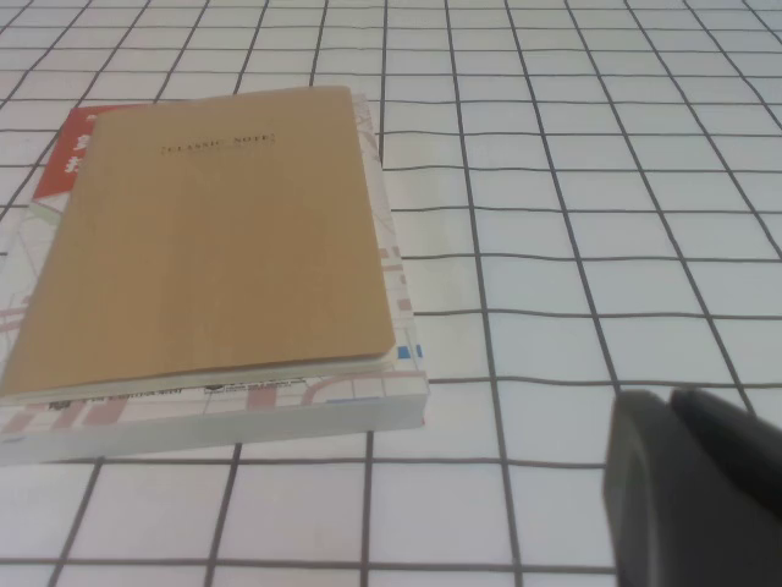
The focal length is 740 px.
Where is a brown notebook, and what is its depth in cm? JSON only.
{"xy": [213, 257], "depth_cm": 30.8}
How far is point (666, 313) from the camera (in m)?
0.324
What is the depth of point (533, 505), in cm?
25.3
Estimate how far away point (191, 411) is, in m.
0.256
